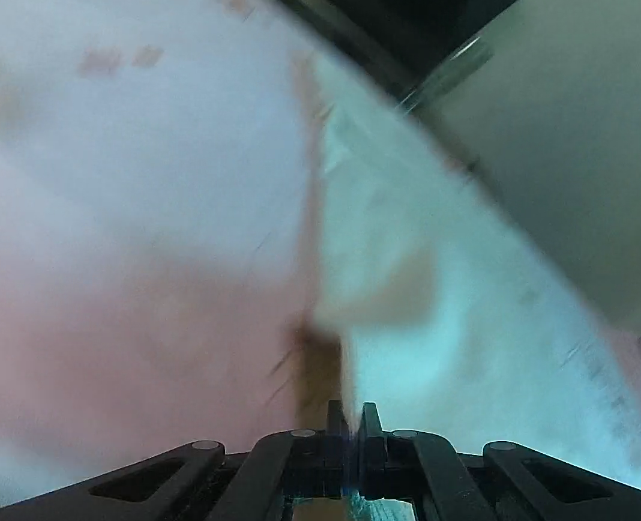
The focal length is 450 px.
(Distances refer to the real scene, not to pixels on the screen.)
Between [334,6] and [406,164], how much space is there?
0.694 m

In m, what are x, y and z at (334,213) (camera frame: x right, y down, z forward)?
(0.009, -0.031, 0.292)

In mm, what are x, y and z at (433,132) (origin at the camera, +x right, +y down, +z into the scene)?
(315, -372, 1222)

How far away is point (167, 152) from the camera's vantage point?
0.214 m

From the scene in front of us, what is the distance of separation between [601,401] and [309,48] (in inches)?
25.42

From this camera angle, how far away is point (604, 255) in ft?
5.267

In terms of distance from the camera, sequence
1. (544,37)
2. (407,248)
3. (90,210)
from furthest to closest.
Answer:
(544,37) → (407,248) → (90,210)

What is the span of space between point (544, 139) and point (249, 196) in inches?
56.10

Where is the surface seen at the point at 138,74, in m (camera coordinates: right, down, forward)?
(-0.109, -0.113, 0.237)

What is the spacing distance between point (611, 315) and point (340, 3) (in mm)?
1796

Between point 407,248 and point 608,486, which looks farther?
point 407,248

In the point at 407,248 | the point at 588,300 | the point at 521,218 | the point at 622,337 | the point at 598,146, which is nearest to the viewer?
the point at 407,248

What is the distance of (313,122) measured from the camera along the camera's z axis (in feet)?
1.208

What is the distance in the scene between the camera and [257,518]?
0.064 m

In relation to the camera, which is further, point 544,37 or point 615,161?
point 615,161

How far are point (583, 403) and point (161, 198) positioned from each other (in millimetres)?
529

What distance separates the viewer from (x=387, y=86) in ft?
3.683

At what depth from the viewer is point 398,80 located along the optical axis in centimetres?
115.2

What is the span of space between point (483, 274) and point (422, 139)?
0.286 meters

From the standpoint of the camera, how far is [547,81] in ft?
4.054

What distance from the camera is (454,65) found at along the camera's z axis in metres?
1.140

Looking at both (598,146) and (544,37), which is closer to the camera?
(544,37)

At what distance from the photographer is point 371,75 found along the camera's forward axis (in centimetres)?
108.6
